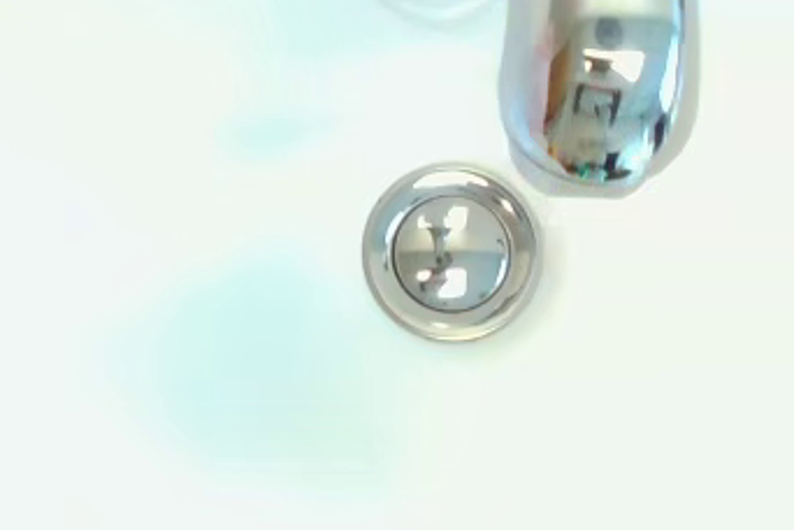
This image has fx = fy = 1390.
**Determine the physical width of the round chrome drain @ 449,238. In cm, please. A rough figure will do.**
I'd estimate 6 centimeters.

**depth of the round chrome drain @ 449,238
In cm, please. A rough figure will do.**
Its depth is about 48 centimeters.

